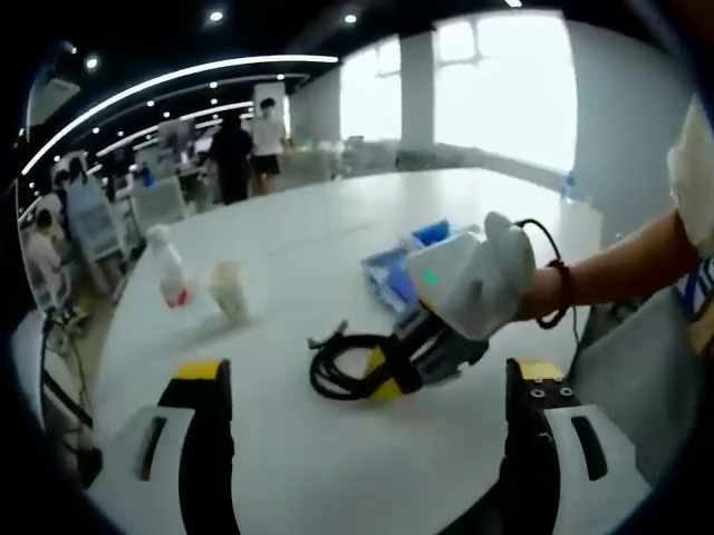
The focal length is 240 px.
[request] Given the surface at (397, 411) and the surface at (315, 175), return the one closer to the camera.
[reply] surface at (397, 411)
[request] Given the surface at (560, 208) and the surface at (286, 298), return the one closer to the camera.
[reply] surface at (286, 298)
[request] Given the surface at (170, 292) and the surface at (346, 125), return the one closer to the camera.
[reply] surface at (170, 292)
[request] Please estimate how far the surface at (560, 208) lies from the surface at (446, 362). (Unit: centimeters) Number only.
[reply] 125.5
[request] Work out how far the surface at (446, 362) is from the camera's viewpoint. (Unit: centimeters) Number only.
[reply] 17.0
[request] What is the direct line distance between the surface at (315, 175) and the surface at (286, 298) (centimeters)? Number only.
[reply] 177.6
